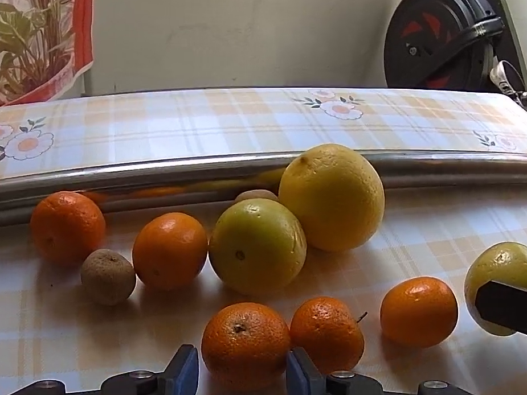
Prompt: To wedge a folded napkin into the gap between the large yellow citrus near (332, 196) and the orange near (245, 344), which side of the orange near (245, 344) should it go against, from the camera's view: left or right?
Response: right

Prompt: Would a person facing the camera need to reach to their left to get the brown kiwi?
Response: no

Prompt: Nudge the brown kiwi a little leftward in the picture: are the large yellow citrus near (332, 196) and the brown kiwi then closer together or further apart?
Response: further apart

